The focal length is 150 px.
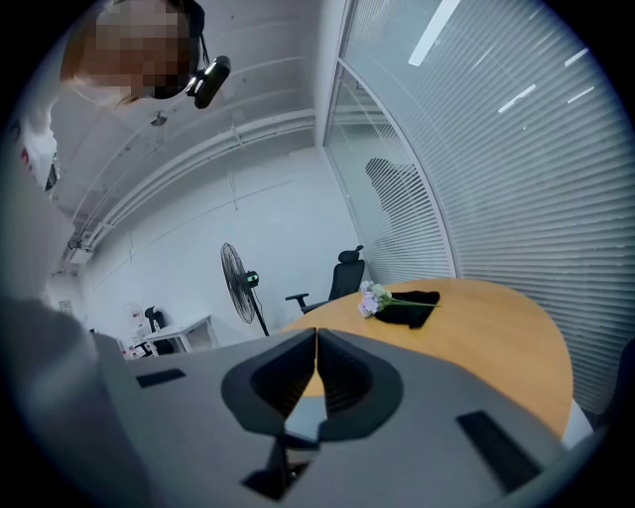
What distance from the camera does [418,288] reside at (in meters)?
0.64

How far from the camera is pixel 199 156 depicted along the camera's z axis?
141.9cm

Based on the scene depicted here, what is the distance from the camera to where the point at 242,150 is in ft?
6.28

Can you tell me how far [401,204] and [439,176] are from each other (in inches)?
13.27

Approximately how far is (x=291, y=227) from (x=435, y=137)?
168.2 centimetres

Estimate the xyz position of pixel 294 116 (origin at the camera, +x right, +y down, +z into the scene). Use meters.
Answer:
(-0.315, -1.722, 1.466)

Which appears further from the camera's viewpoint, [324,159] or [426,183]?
[324,159]

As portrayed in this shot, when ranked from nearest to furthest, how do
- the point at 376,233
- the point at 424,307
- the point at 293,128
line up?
the point at 424,307, the point at 376,233, the point at 293,128

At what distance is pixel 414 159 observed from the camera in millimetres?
600

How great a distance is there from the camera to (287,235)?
1.87 m

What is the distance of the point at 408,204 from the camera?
2.610 feet

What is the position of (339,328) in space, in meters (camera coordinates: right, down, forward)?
(0.083, 0.304, 0.556)

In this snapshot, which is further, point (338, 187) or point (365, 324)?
point (338, 187)

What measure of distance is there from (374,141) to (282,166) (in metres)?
1.50

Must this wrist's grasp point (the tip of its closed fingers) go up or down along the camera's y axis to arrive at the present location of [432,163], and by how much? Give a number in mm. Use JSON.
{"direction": "up", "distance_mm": 470}

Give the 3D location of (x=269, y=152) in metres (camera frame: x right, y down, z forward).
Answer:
(-0.758, -1.538, 1.944)

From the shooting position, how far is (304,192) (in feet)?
6.29

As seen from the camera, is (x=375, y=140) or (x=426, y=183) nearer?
(x=426, y=183)

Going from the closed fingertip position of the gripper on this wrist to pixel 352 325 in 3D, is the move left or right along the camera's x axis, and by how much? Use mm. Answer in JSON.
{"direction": "right", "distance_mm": 140}

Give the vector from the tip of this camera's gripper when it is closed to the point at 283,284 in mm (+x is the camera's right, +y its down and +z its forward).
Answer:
(-452, 344, 1736)

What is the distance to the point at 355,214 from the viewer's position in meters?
1.65

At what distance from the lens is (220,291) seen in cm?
177.5

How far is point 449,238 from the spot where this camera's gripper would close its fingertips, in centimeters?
79.6

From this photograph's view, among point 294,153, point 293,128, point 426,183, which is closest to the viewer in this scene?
point 426,183

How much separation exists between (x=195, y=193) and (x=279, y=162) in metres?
1.39

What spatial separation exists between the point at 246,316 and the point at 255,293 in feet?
1.61

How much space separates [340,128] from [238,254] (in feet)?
6.20
